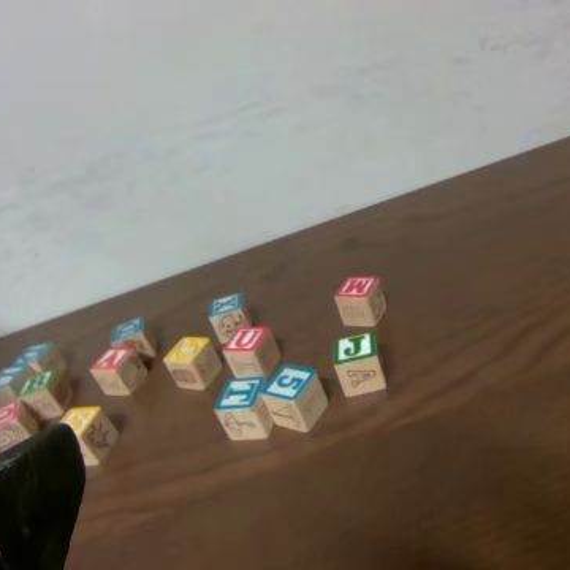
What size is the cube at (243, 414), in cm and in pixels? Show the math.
Actual size ≈ 4.0 cm
Opposite edges: (241, 378), (245, 438)
Apparent size = √((245 - 241)² + (438 - 378)²) = 60 px
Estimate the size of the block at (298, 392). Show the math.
Actual size ≈ 4.4 cm
Opposite edges: (279, 424), (313, 369)
Apparent size = √((313 - 279)² + (424 - 369)²) = 65 px
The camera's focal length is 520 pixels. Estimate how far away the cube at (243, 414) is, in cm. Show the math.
Distance = focal length × actual size / apparent size = 520 × 4.0 / 60 = 34.7 cm
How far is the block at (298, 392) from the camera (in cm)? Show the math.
Distance = focal length × actual size / apparent size = 520 × 4.4 / 65 = 35.2 cm
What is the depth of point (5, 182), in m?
0.539
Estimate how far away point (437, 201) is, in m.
0.588
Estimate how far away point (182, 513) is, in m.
0.312
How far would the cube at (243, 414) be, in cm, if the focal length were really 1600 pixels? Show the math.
Distance = focal length × actual size / apparent size = 1600 × 4.0 / 60 = 106.7 cm
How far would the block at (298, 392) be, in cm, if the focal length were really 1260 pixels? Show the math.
Distance = focal length × actual size / apparent size = 1260 × 4.4 / 65 = 85.3 cm
